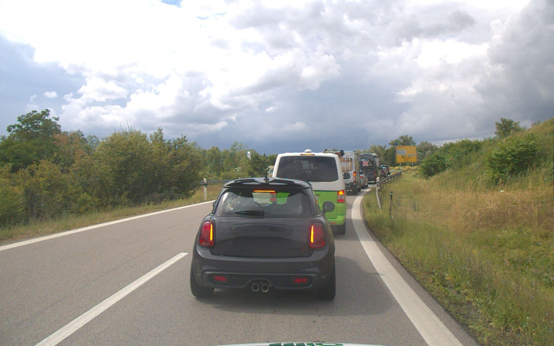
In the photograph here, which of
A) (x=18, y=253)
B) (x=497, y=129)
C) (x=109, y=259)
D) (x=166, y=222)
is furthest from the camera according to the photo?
(x=497, y=129)

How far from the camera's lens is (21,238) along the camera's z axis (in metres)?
10.4

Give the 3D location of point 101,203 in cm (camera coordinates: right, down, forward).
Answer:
(-933, 162, 2413)

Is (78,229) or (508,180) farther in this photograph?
(508,180)

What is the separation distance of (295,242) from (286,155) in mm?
5979

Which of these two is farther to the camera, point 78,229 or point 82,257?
point 78,229

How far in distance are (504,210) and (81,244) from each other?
36.0 feet

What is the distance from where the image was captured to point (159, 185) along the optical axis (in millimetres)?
29286

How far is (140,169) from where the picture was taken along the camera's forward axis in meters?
28.1

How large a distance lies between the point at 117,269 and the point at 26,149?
64.9 metres

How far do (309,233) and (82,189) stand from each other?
21.8m

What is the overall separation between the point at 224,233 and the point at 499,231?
8379mm

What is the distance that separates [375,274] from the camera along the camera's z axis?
7.26m

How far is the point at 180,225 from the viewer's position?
1306 centimetres

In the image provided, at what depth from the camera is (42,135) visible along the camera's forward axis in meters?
74.7

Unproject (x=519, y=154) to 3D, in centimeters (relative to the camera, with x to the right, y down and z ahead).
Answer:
(1191, -73, 2336)

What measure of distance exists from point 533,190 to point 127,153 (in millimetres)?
23966

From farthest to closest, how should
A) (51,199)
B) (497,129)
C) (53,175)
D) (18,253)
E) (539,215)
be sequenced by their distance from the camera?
1. (497,129)
2. (53,175)
3. (51,199)
4. (539,215)
5. (18,253)

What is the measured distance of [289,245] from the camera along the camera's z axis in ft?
17.0

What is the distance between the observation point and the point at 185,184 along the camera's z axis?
31290mm

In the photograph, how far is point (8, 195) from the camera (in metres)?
18.7

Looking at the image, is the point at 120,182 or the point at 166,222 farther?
the point at 120,182

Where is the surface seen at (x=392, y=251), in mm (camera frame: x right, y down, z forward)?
(2175, 1517, 9105)
